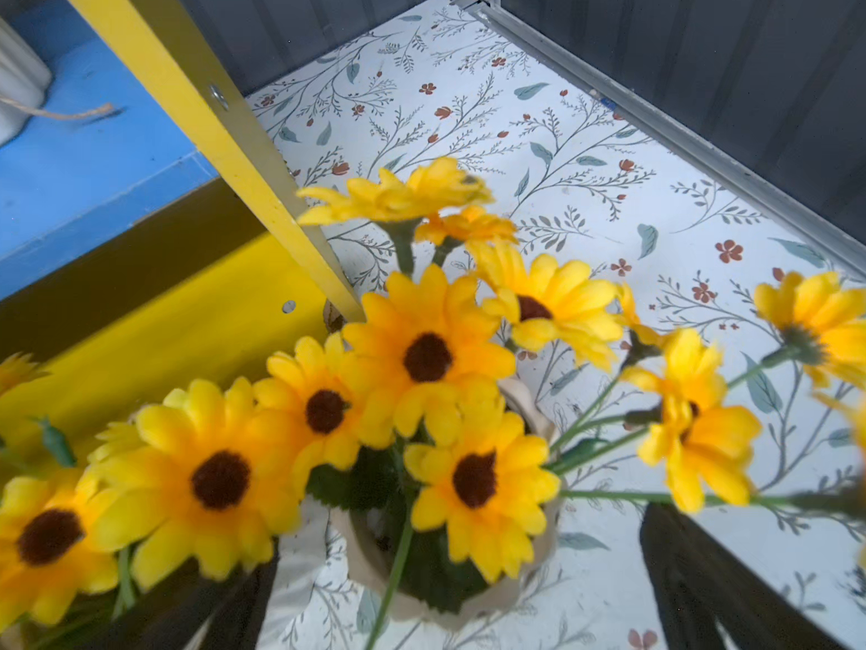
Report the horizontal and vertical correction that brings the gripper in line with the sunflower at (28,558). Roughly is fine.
Left: 0.11m, then down: 0.01m.

